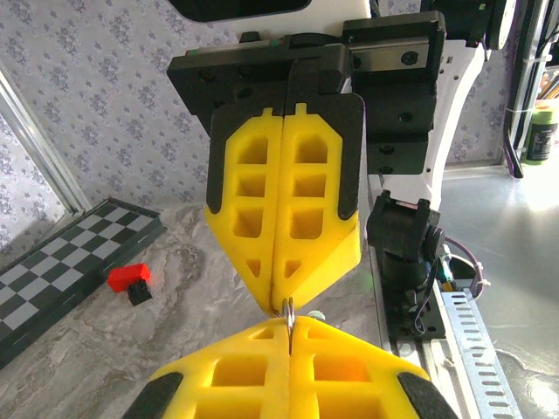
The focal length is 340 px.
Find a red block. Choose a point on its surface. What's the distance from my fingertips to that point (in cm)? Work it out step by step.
Where the fingertips would meet: pixel (288, 339), depth ≈ 9.3 cm
Red block: pixel (120, 277), depth ≈ 57.6 cm
Forward = object depth − fingertip depth = 57.6 − 9.3 = 48.3 cm
Right of the fingertips ≈ -27.7 cm
Down from the fingertips ≈ 7.8 cm
Total distance = √(forward² + right² + down²) = √(48.3² + (-27.7)² + 7.8²) = 56.2 cm
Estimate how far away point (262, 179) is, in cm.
11.4
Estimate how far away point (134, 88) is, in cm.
70.9
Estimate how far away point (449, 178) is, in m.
0.693
